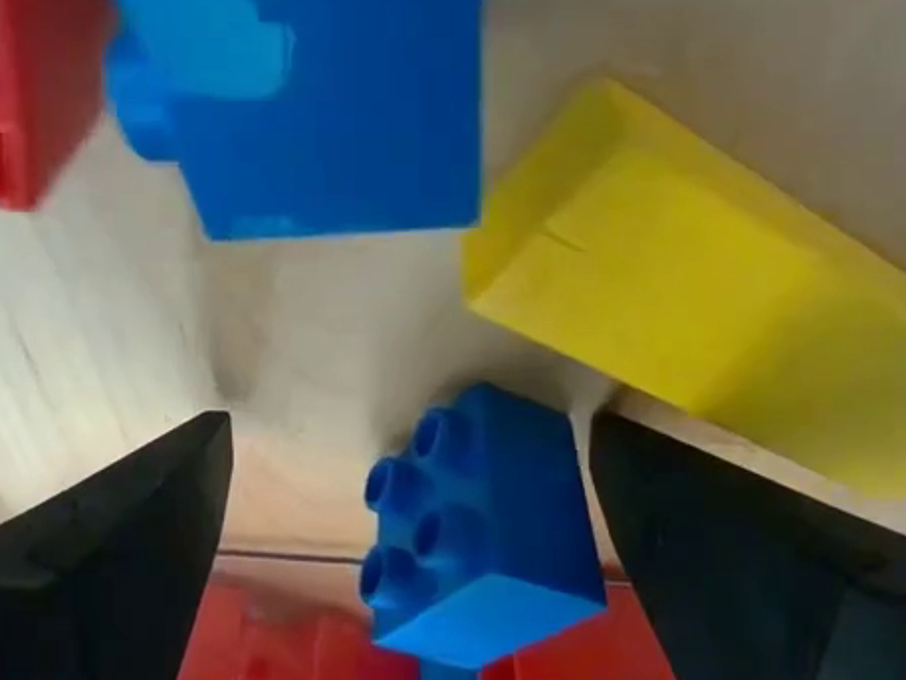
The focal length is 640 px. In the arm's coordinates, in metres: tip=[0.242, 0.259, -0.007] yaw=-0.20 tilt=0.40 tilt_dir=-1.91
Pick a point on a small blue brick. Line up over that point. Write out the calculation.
Small blue brick: at (484, 520)
Going straight down, the gripper lands at: (419, 449)
Error right in the picture ~ 0.007 m
Error up in the picture ~ 0.014 m (measured parallel to the ground, though from here the point appears below the landing spot)
Picture right, in the arm's axes = (cos(yaw), sin(yaw)) = (cos(-0.20), sin(-0.20)) = (0.980, -0.199)
Picture up, in the arm's axes = (-sin(yaw), cos(yaw)) = (0.199, 0.980)
Move = error right * picture right + error up * picture up = 0.007 * (0.980, -0.199) + 0.014 * (0.199, 0.980) = (0.010, 0.012) m
New position = tip + move = (0.242, 0.259) + (0.010, 0.012) = (0.252, 0.271) m
Distance to move = sqrt(0.010**2 + 0.012**2) = 0.016 m
Lined up before the move (within 0.02 m)? 0.016 < 0.02, so yes
